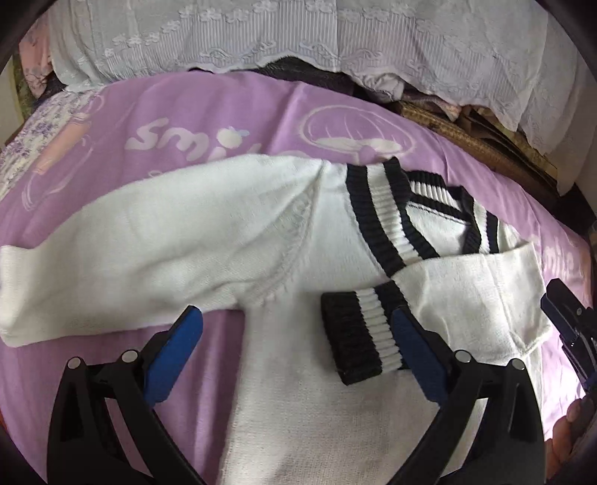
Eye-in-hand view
Find the distance between the surface at (147, 207) and the outstretched sleeve seen at (112, 261). I need it in centimetres. Number only.
=> 5.4
Any idea how far the bed seen at (231, 112) is from the surface at (394, 263) (centimetres)? Number only.
=> 26.8
Tell me how far into the scene the bed seen at (231, 112) sits, measured from the camera. I need it in centimetres. Number only.
=> 26.2
Need the camera-distance difference: the surface at (394, 263) minus the outstretched sleeve seen at (112, 261). I need it in centimetres. Number only.
=> 4.6
What's the front-to-back distance from the surface at (435, 300) to the surface at (459, 204), relative to the camera (centimetres)? Number only.
=> 8.3
Where along the depth axis is the surface at (305, 112), counting from the camera (centimetres)? Number only.
=> 28.4
How far is the surface at (240, 168) away from the surface at (459, 204) (centimetres)? Number only.
=> 26.4
I'd like the distance from the camera to the surface at (240, 168). I need it in centimetres. Number only.
=> 20.0
